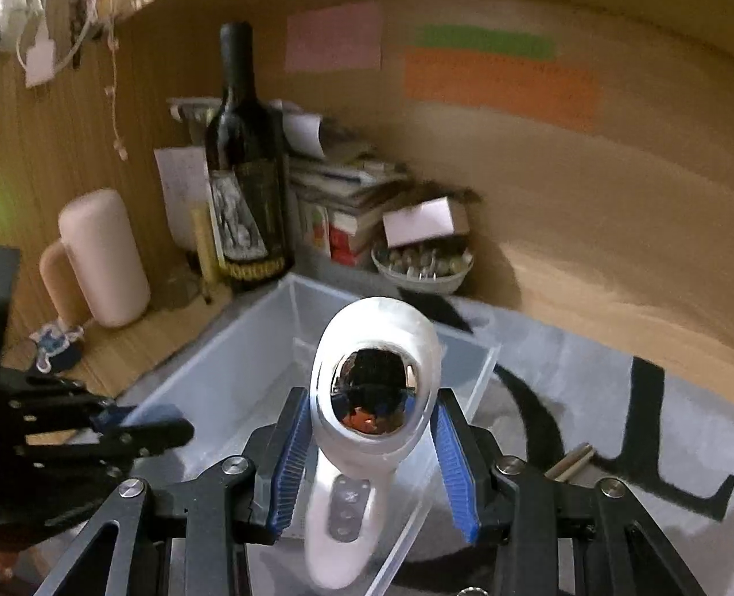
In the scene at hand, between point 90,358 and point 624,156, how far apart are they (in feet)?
1.96

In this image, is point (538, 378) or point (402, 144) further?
point (402, 144)

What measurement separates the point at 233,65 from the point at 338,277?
234mm

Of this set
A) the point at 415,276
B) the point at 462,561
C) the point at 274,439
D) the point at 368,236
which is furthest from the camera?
the point at 368,236

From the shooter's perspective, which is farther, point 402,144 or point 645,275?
point 402,144

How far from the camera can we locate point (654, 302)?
0.30m

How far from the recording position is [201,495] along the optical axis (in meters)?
0.06

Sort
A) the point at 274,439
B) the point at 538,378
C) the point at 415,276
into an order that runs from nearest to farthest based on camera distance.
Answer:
the point at 274,439 → the point at 538,378 → the point at 415,276

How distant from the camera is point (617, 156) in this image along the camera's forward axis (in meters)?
0.26

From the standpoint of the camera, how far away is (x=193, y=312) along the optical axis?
1.234 ft

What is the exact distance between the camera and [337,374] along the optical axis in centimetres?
10.9

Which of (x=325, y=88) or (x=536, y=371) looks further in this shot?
(x=325, y=88)

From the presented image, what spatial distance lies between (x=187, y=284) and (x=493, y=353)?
38.4 cm

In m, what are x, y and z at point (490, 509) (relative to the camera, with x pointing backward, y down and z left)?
(-0.063, 0.045, -0.027)

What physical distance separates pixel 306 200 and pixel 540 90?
0.27m

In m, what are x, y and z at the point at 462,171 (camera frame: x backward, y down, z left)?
(-0.366, -0.141, -0.105)

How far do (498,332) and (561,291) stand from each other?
10.7 cm

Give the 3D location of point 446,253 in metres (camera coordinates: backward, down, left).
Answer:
(-0.362, -0.046, -0.083)

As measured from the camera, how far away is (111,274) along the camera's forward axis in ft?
1.03

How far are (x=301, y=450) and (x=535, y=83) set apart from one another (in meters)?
0.36

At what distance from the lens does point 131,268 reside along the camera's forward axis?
0.34 metres

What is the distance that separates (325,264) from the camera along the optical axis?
376 mm

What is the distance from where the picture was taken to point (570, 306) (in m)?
0.36
